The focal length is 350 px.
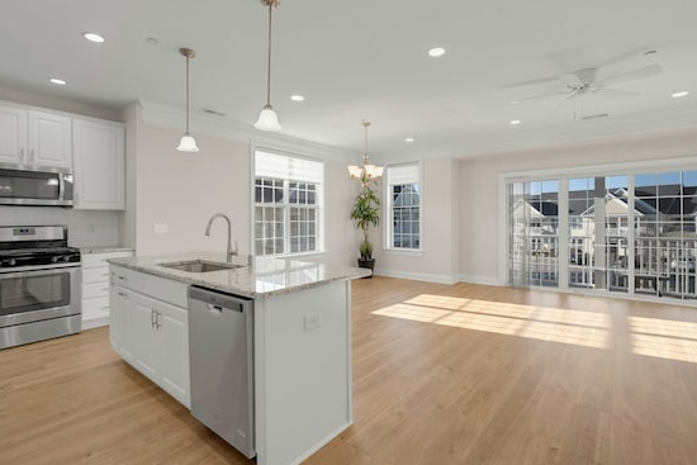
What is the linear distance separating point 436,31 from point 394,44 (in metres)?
0.38

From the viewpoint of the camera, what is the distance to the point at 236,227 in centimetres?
548

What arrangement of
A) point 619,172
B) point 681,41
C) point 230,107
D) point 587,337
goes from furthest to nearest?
point 619,172 → point 230,107 → point 587,337 → point 681,41

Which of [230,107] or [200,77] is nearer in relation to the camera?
[200,77]

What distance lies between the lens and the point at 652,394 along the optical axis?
2.56 m

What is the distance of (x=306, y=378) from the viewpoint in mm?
1905

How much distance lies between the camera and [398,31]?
9.16ft

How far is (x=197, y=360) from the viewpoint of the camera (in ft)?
6.76

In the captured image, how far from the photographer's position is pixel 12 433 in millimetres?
2154

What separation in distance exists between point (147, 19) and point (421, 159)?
5542 mm

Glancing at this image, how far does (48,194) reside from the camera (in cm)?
399

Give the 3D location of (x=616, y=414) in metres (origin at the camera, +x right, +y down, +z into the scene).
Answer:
(1.79, 1.22, 2.31)

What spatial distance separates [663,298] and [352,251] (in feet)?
17.9

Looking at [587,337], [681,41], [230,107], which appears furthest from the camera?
[230,107]

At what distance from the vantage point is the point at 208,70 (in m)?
3.52

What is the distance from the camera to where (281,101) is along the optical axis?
4.43 metres

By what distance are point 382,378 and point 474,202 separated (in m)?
5.14

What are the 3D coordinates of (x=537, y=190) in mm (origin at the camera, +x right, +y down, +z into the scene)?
(3558, -786, 6440)

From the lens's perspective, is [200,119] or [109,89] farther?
[200,119]

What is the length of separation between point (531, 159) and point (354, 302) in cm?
424

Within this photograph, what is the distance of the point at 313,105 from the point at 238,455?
3967 mm

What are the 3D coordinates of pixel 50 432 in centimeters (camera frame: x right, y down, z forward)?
(-184, 124, 216)

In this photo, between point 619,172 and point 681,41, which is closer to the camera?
point 681,41
